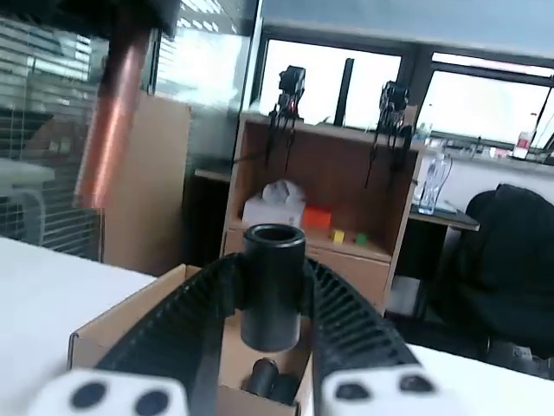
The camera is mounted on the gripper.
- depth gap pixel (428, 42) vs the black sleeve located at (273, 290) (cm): 249
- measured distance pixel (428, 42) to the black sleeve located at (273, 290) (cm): 290
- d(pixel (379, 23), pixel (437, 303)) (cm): 199
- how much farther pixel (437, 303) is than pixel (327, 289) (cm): 270
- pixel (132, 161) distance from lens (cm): 137
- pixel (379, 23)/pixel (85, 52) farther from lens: pixel (379, 23)
